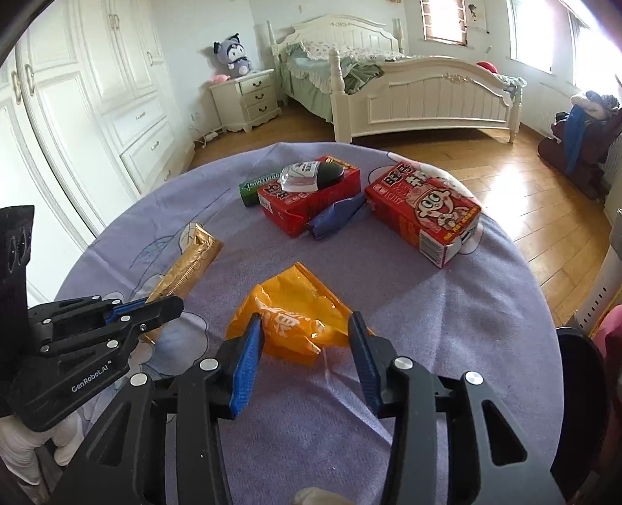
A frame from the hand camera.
Q: Is the crumpled orange plastic packet at x=293, y=315 farther from the camera than the spot at pixel x=426, y=262?
A: no
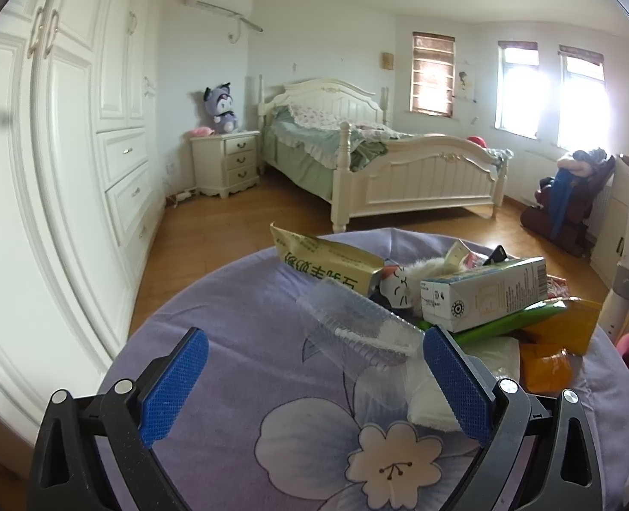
Q: Is the spot at pixel x=156, y=116 farther from the camera than the spot at pixel x=171, y=199?
A: no
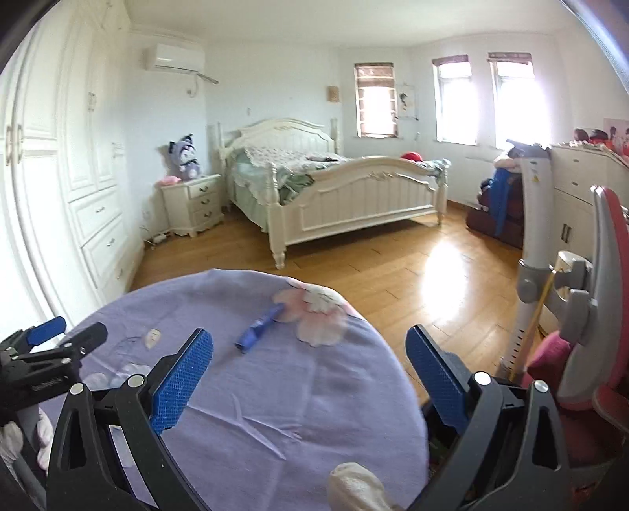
Q: Is the purple flowered cloth at x=275, y=393 farther from the camera than the spot at pixel x=186, y=241?
A: no
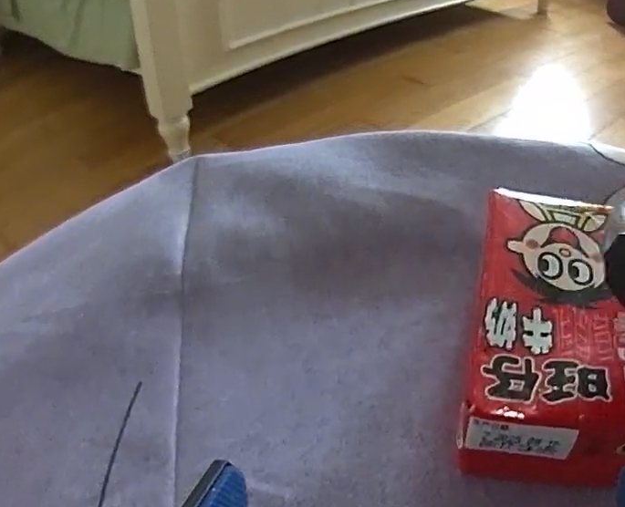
Q: Is the spot at pixel x=276, y=232 farther from the camera than the red milk carton at x=555, y=349?
A: yes
